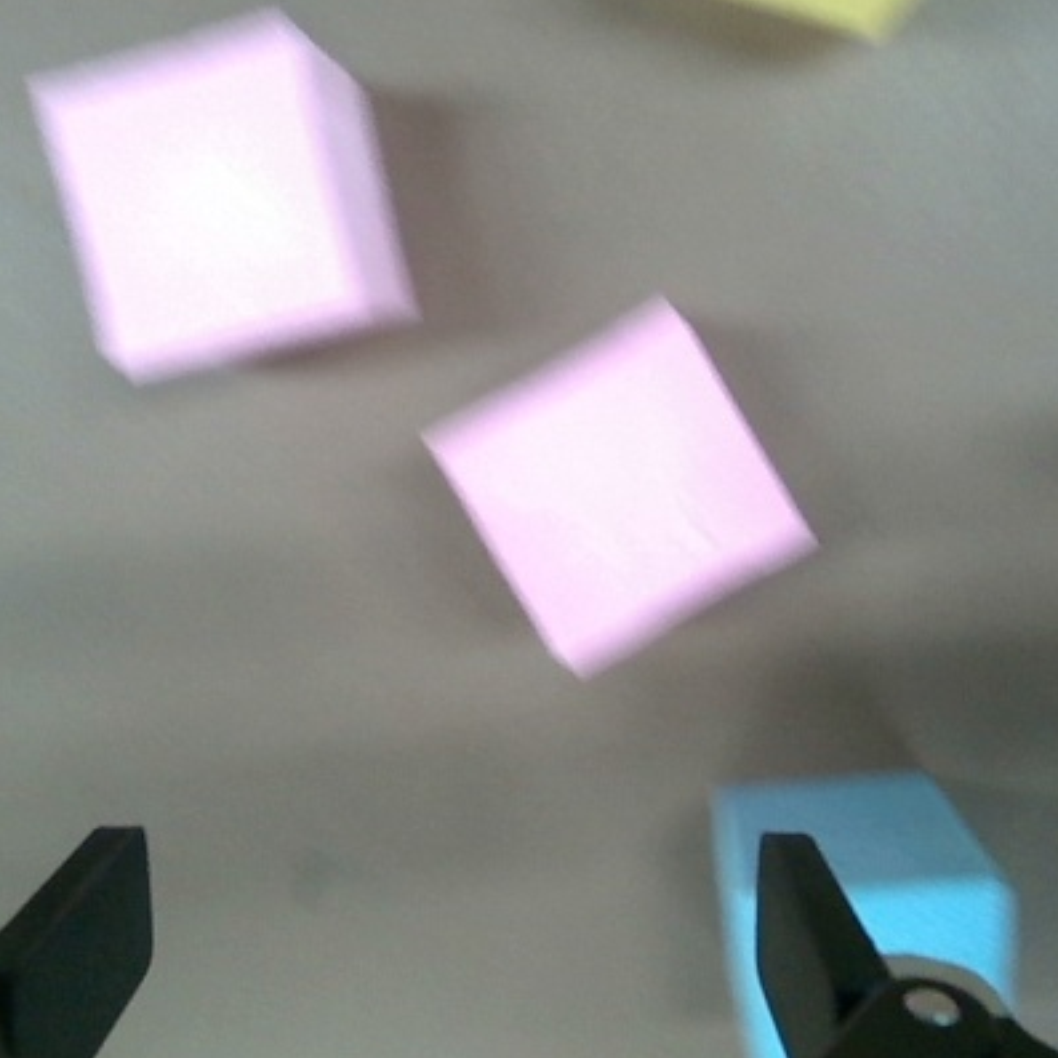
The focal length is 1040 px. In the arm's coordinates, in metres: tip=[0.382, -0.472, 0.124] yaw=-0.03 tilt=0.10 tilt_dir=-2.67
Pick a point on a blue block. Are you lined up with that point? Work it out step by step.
Blue block: at (926, 888)
Spot straight below the gripper: (523, 652)
Gap right in the image ~ 0.096 m
Gap up in the image ~ -0.039 m
Image right, in the arm's axes = (cos(yaw), sin(yaw)) = (cos(-0.03), sin(-0.03)) = (1.000, -0.030)
Image up, in the arm's axes = (-sin(yaw), cos(yaw)) = (0.030, 1.000)
Move = gap right * image right + gap up * image up = 0.096 * (1.000, -0.030) + (-0.039) * (0.030, 1.000) = (0.095, -0.042) m
Target = tip + move = (0.382, -0.472) + (0.095, -0.042) = (0.477, -0.514) m
Distance to move = sqrt(0.095**2 + (-0.042)**2) = 0.104 m
Lined up (within 0.02 m)? 0.104 >= 0.02, so no
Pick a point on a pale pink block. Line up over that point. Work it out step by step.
Pale pink block: at (611, 475)
Spot straight below the gripper: (523, 652)
Gap right in the image ~ 0.025 m
Gap up in the image ~ 0.058 m
Image right, in the arm's axes = (cos(yaw), sin(yaw)) = (cos(-0.03), sin(-0.03)) = (1.000, -0.030)
Image up, in the arm's axes = (-sin(yaw), cos(yaw)) = (0.030, 1.000)
Move = gap right * image right + gap up * image up = 0.025 * (1.000, -0.030) + 0.058 * (0.030, 1.000) = (0.027, 0.057) m
Target = tip + move = (0.382, -0.472) + (0.027, 0.057) = (0.409, -0.415) m
Distance to move = sqrt(0.027**2 + 0.057**2) = 0.063 m
Already lined up (within 0.02 m)? 0.063 >= 0.02, so no
